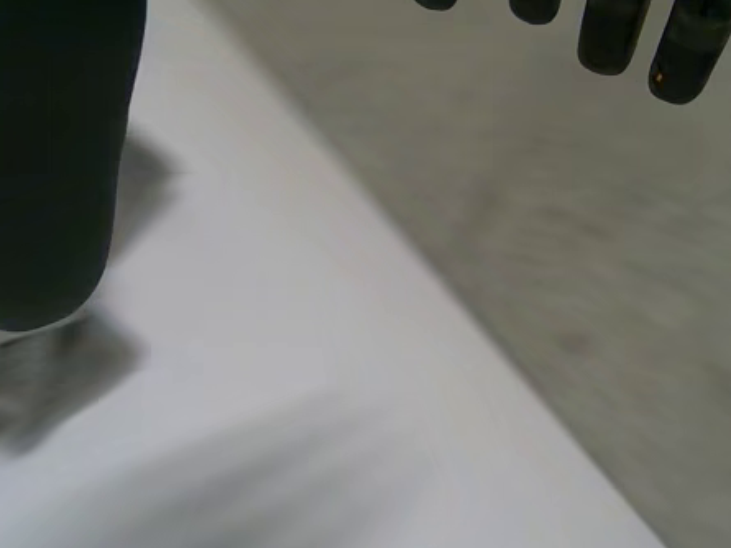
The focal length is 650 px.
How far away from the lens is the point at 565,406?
685 millimetres

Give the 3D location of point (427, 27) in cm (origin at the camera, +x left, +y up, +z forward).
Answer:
(-7.2, 28.4, 72.9)

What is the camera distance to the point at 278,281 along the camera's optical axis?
2.041ft

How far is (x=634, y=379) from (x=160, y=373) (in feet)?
1.477

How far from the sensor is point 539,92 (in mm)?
666

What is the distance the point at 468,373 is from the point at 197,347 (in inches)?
10.97

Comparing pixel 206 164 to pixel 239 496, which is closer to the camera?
pixel 239 496

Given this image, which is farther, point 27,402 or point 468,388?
point 468,388

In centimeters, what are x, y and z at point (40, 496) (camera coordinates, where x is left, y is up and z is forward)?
(20.1, -13.8, 41.8)

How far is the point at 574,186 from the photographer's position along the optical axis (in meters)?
0.656

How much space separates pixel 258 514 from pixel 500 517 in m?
0.214

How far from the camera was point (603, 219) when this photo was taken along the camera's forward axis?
64.2 centimetres

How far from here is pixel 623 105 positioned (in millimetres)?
621

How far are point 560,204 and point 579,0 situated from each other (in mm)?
208

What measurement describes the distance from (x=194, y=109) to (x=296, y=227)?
182 millimetres

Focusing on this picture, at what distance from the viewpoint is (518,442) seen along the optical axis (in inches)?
24.87

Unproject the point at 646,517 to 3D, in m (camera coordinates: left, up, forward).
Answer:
(-0.286, -0.248, 0.648)

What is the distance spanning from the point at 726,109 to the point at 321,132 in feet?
1.530

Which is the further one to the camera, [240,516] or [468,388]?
[468,388]

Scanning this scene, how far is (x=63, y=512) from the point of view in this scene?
0.418 meters

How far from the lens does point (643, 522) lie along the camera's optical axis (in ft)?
2.127
